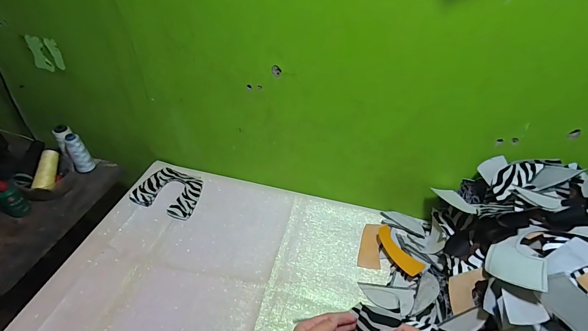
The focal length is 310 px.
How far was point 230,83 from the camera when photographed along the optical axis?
681 millimetres

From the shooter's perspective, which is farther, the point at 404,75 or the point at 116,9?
the point at 116,9

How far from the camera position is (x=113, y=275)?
2.123 feet

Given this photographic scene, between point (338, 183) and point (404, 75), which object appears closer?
point (404, 75)

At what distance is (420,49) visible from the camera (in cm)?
54.2

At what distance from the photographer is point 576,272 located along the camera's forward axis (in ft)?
1.595

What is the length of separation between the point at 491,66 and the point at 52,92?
1.041m

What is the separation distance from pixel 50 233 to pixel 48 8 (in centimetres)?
52.3

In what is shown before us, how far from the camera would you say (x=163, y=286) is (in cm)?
64.0

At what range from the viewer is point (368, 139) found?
0.678 m

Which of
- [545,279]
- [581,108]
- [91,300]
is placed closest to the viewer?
[545,279]

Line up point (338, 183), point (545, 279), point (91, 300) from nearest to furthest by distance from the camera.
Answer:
point (545, 279)
point (91, 300)
point (338, 183)

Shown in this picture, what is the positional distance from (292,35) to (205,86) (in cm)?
24.2

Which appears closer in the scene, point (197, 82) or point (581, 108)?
point (581, 108)

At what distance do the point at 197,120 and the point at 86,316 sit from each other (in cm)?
46.7

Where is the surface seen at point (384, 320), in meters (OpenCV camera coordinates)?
(0.115, 0.198, 0.394)

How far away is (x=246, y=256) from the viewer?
0.697 meters

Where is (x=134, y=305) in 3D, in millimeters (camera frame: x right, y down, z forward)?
(-314, 276, 612)

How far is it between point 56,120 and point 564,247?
1.197m

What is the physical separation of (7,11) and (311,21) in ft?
2.367

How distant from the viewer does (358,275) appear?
0.671m

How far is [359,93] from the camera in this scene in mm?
622

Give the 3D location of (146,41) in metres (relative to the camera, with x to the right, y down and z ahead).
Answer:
(-0.312, -0.263, 0.655)
